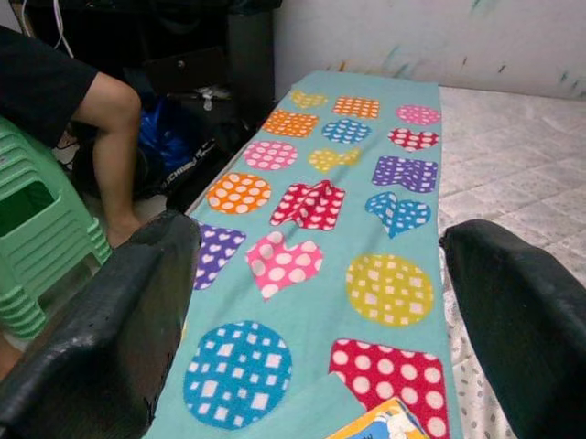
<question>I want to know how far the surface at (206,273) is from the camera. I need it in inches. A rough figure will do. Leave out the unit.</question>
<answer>23</answer>
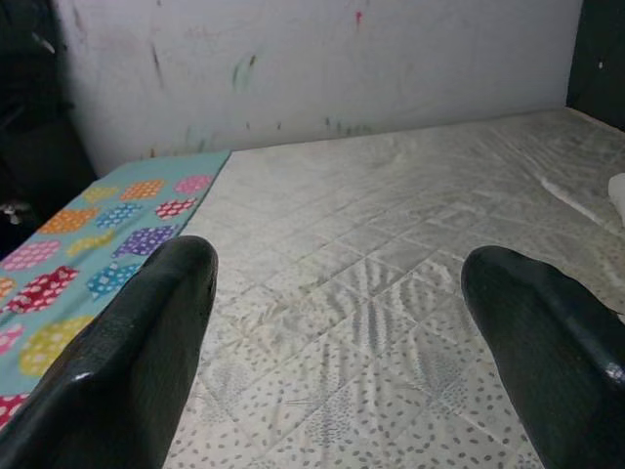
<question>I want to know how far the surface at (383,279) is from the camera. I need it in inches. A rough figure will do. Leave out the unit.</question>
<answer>28</answer>
